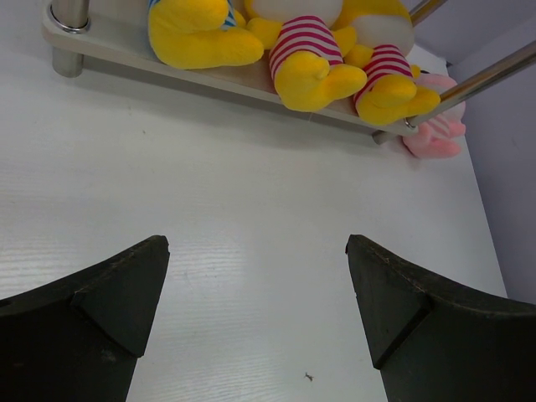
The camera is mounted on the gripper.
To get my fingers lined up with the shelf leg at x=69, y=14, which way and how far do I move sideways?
Left 14.9 cm.
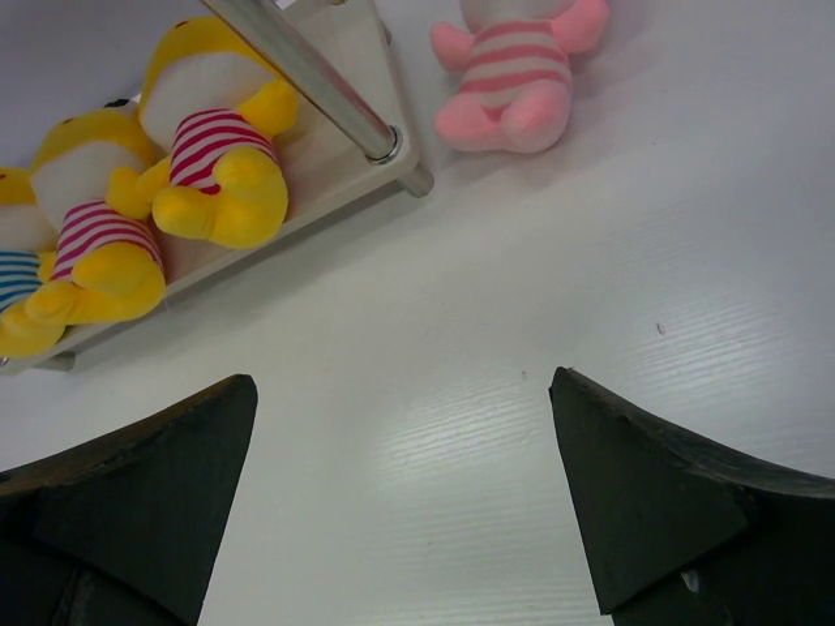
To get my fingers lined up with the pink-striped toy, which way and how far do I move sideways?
Right 6.5 cm.
